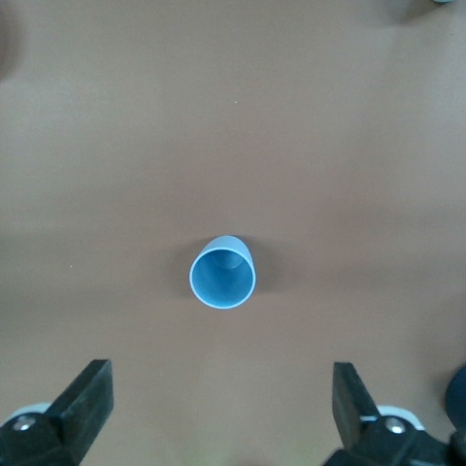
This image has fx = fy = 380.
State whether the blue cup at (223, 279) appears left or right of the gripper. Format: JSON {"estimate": "left"}
